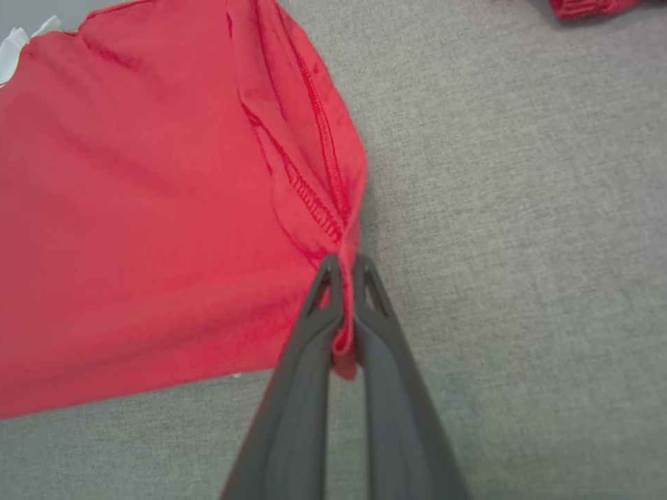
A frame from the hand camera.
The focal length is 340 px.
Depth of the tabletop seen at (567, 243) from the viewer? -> 129 millimetres.
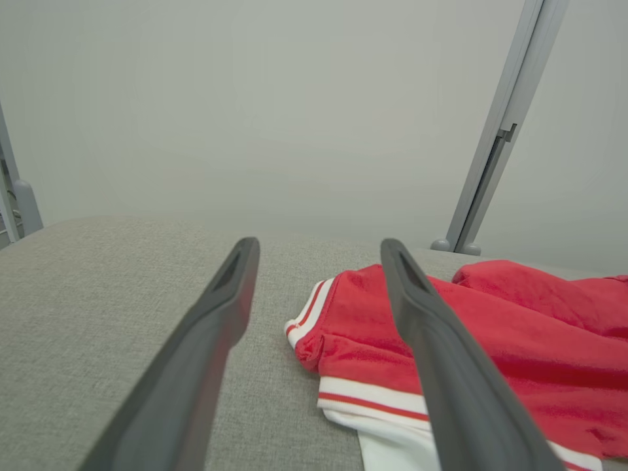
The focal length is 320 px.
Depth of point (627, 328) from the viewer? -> 221 millimetres.
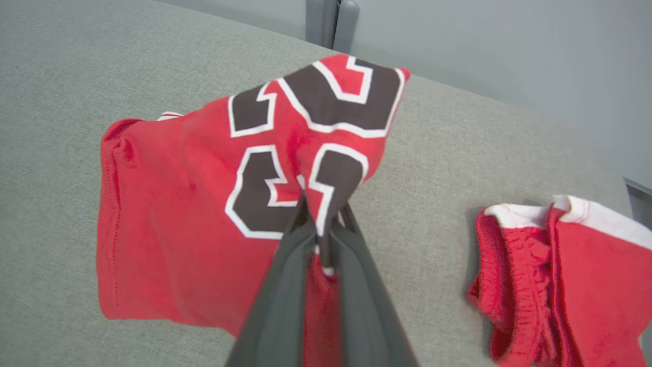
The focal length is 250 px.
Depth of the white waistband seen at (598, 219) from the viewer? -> 188 millimetres.
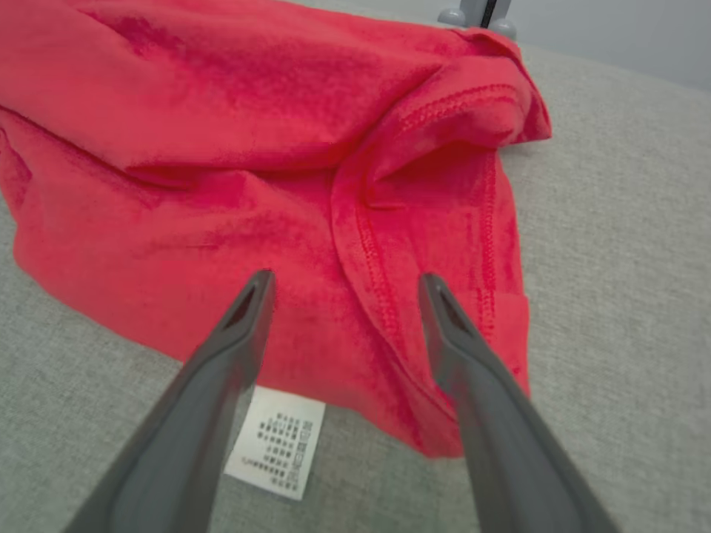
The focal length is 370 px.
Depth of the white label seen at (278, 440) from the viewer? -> 118 millimetres.
